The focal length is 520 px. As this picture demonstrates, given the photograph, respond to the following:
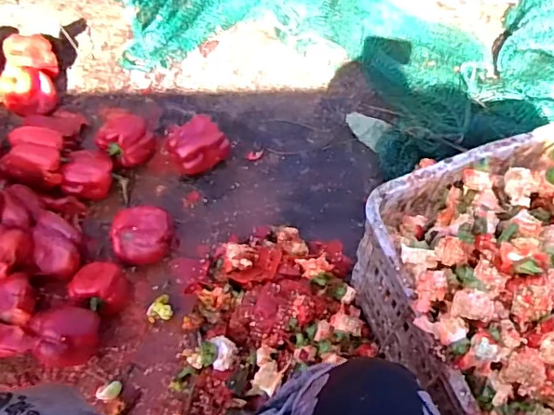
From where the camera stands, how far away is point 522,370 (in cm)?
46.6

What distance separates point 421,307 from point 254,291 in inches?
10.65

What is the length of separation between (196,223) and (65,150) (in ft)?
0.710

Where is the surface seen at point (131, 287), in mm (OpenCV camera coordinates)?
(-199, 113, 749)

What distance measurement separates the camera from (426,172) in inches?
23.17

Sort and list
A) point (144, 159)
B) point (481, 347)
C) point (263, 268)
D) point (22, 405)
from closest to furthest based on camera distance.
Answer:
point (22, 405) → point (481, 347) → point (263, 268) → point (144, 159)

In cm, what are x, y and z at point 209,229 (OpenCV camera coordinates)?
(-10.2, 3.6, 82.4)

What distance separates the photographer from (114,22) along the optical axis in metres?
0.987

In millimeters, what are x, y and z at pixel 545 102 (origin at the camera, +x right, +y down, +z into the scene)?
(470, -183, 874)

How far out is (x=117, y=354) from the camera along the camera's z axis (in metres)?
0.687

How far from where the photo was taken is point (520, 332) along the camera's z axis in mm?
483

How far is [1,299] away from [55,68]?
0.405 m

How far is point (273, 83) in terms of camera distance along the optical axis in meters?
0.980

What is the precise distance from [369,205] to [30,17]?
0.711 meters

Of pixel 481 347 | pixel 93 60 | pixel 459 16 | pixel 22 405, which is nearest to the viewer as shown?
pixel 22 405

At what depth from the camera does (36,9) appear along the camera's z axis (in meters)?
0.958

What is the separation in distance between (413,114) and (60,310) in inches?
24.57

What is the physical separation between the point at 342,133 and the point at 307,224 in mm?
195

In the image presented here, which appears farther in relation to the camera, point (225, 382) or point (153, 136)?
point (153, 136)

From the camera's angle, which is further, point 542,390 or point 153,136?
point 153,136

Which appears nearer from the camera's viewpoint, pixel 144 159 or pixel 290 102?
pixel 144 159

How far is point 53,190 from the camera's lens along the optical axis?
0.761 metres

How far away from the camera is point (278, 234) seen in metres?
0.803
